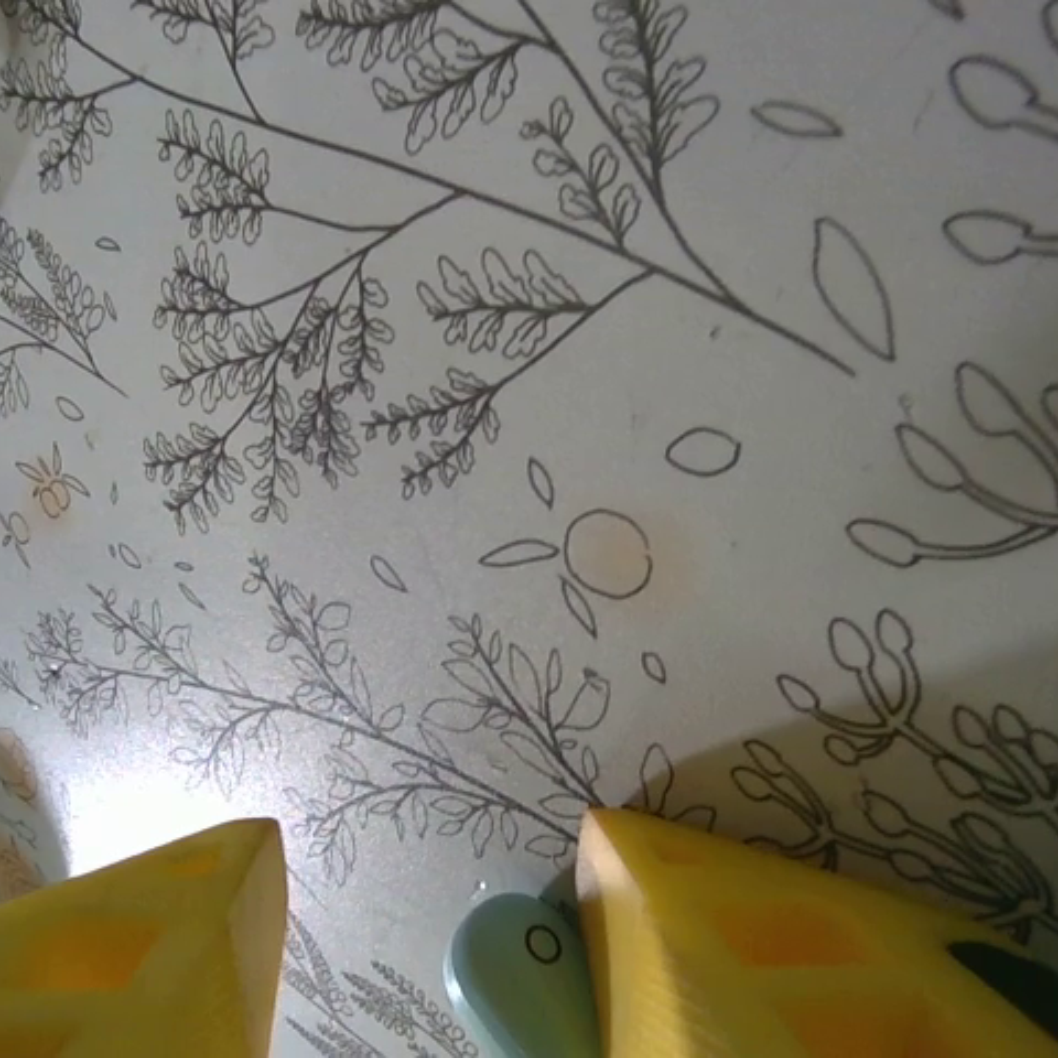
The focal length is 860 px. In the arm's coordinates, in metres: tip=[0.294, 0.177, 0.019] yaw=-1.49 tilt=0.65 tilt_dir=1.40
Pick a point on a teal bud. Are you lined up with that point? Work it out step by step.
Teal bud: pixel (512, 988)
Going straight down, the gripper lands at: (484, 811)
Error right in the image ≈ 0.009 m
Error up in the image ≈ -0.014 m
Image right, in the arm's axes = (cos(yaw), sin(yaw)) = (cos(-1.49), sin(-1.49)) = (0.081, -0.997)
Image up, in the arm's axes = (-sin(yaw), cos(yaw)) = (0.997, 0.081)
Move = error right × image right + error up × image up = 0.009 × (0.081, -0.997) + (-0.014) × (0.997, 0.081) = (-0.013, -0.010) m
Target = tip + move = (0.294, 0.177) + (-0.013, -0.010) = (0.281, 0.167) m
Length of the move = √((-0.013)² + (-0.010)²) = 0.016 m
Lined up (within 0.02 m)? 0.016 < 0.02, so yes
